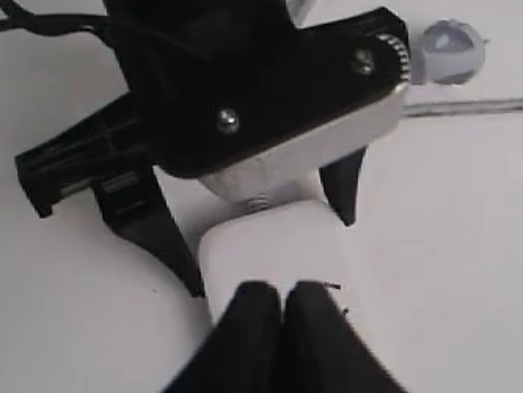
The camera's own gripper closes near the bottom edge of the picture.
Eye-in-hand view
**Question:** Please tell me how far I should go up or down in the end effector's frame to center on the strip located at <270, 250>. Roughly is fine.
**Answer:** 9 centimeters down.

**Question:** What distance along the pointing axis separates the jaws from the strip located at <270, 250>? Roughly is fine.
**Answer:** Approximately 21 centimeters.

